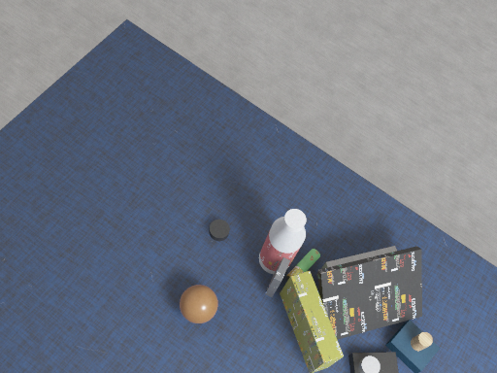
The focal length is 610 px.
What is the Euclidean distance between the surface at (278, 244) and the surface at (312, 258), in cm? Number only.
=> 12.3
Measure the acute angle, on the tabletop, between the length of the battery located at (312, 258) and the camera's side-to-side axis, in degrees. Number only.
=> 48
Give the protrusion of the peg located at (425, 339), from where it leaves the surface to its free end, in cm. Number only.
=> 3.2
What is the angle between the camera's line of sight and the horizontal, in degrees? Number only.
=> 62
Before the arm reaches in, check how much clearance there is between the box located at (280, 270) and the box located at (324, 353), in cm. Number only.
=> 0.9
